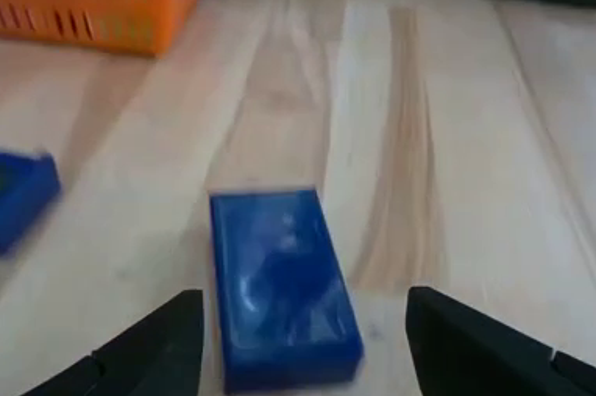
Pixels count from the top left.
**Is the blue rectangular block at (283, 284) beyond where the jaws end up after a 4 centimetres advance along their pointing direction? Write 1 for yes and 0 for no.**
0

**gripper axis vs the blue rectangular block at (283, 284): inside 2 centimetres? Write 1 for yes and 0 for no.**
1

